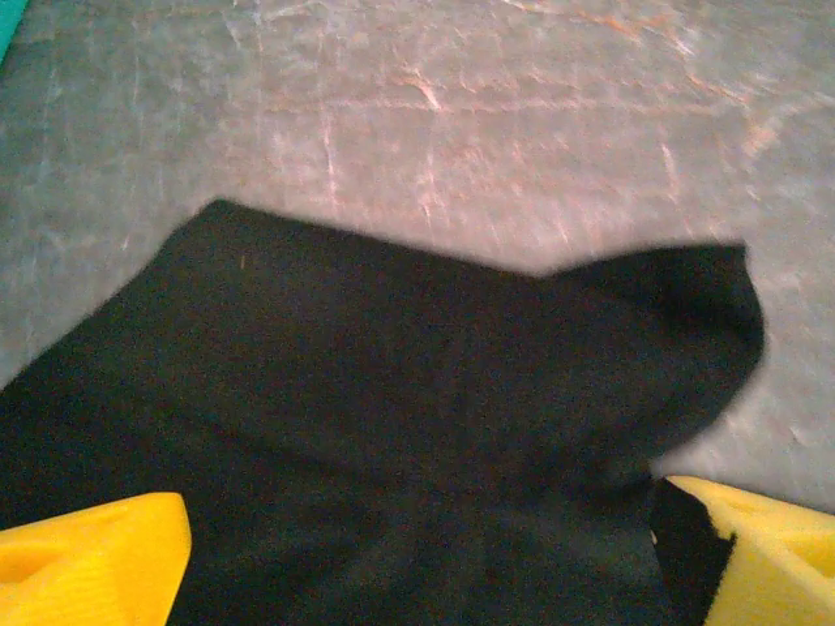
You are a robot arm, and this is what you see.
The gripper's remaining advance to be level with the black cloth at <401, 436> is 0.090 m.
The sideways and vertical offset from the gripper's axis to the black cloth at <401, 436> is 0.006 m left and 0.058 m down.
